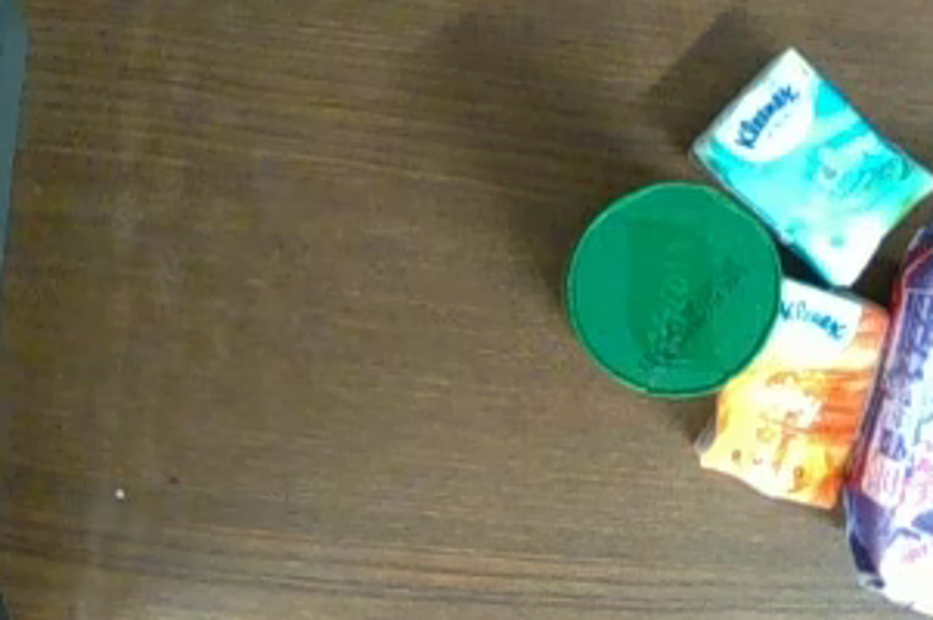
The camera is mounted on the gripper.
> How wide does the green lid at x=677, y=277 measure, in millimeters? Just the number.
64
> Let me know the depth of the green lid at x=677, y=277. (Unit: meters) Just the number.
0.310
